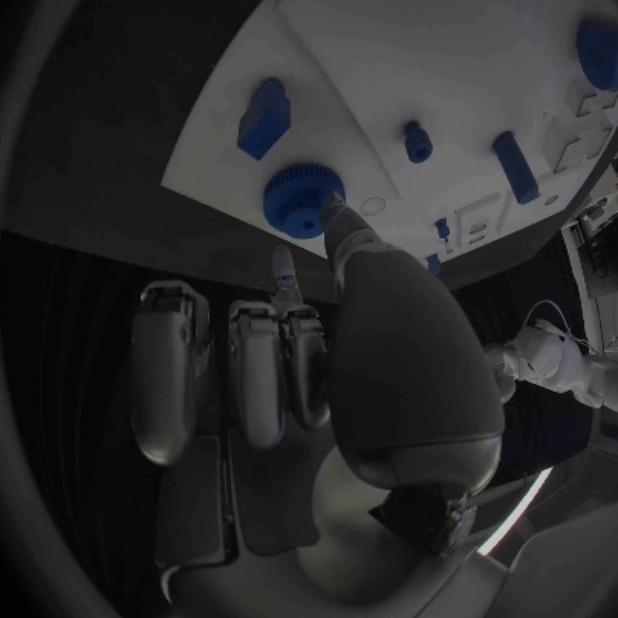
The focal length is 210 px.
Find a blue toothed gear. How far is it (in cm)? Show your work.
Pixel: (295, 195)
Edges: (280, 229), (322, 167)
Apparent size = √((322 - 280)² + (229 - 167)²) = 75 px
Actual size ≈ 4.6 cm
Distance = focal length · actual size / apparent size = 210 · 4.6 / 75 = 12.9 cm
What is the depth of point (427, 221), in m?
0.213
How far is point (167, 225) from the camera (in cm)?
14.5
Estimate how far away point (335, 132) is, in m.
0.106
